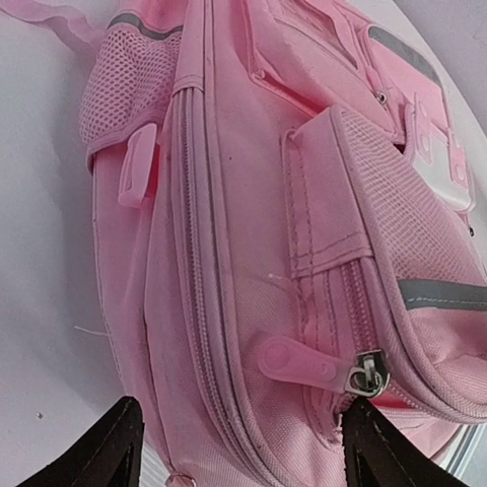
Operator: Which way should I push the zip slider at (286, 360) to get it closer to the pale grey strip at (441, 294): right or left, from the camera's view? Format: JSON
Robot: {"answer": "right"}
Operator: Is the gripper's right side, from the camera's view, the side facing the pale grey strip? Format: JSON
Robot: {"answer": "yes"}
